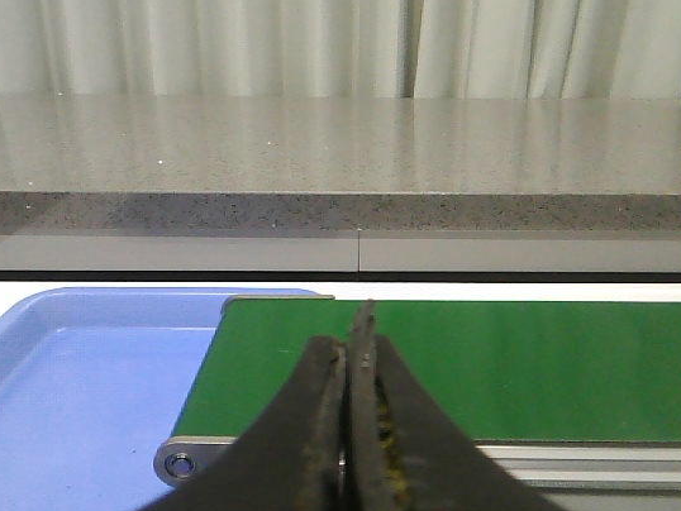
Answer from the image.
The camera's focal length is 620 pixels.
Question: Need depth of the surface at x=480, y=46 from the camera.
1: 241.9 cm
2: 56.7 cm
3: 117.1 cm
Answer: 3: 117.1 cm

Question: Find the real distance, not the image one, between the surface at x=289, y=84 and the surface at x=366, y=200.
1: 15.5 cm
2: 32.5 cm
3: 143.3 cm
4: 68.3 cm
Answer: 4: 68.3 cm

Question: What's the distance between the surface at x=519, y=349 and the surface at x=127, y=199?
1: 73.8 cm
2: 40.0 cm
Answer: 2: 40.0 cm

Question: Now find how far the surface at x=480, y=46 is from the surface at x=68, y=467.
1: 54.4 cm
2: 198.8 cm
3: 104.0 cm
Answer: 3: 104.0 cm

